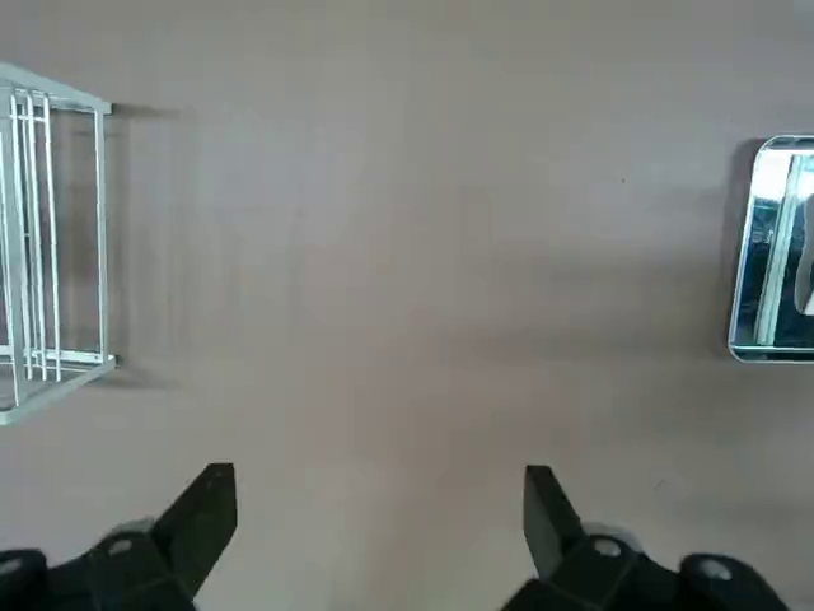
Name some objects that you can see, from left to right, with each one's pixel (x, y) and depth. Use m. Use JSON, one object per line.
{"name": "white wire rack", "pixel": [37, 371], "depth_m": 0.592}
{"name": "shiny metal tray", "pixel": [772, 312], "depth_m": 0.595}

